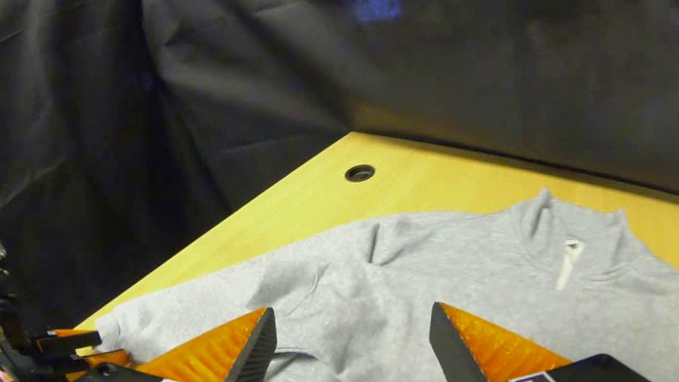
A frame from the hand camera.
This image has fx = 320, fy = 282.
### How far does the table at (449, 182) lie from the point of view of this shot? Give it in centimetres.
around 44.3 centimetres

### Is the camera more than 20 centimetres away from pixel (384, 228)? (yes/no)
yes

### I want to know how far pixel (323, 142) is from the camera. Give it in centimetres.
around 62.3 centimetres

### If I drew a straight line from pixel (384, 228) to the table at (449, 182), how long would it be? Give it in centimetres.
around 14.3 centimetres

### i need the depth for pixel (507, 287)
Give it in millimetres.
around 252 millimetres

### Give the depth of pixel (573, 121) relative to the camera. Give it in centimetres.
around 32.4 centimetres

